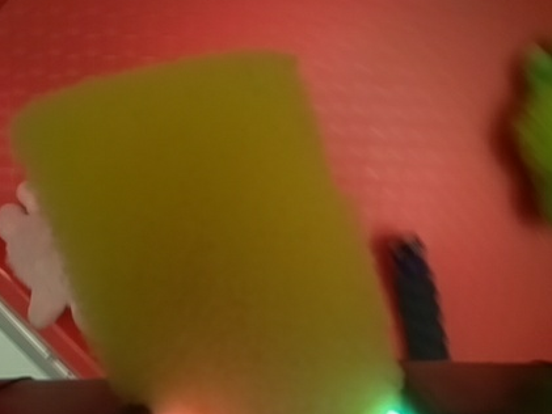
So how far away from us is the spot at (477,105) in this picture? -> 19.6 cm
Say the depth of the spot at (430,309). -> 19.7 cm
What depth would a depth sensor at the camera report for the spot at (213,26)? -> 19.3 cm
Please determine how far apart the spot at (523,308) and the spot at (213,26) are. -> 19.7 cm
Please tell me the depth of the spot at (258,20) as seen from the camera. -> 19.3 cm
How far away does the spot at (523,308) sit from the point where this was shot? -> 20.7 cm
